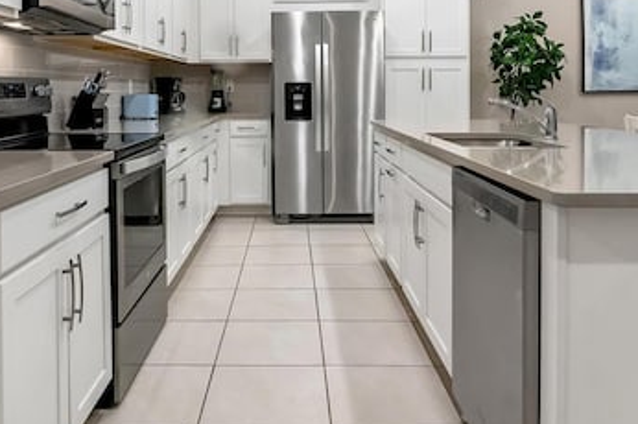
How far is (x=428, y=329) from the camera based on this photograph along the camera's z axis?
106 inches

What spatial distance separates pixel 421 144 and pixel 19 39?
1.79 m

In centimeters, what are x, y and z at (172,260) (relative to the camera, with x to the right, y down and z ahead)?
(-74, 24, 354)

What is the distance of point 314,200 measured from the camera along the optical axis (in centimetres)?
582

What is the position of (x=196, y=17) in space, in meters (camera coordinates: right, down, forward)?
(-1.06, -1.68, 5.92)

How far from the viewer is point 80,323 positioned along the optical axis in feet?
6.41

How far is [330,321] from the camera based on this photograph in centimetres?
331

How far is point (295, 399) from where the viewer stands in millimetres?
2468

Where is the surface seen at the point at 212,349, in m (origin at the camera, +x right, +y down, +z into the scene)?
(-0.44, 0.56, 2.92)

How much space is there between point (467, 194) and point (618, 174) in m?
0.42

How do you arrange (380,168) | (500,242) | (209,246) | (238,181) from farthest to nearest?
(238,181), (209,246), (380,168), (500,242)

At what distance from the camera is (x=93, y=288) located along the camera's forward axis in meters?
2.08

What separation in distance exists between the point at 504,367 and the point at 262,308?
1929mm

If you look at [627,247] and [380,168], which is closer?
[627,247]

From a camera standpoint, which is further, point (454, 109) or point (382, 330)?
point (454, 109)

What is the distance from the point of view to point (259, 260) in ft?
14.9

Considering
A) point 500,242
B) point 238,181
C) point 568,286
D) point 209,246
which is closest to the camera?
point 568,286

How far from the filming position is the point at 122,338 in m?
2.38

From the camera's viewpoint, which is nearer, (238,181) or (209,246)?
(209,246)

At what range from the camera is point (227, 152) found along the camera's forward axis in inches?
234

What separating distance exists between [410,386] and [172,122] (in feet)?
8.80

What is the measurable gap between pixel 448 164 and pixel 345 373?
919 millimetres

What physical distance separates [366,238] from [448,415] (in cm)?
292
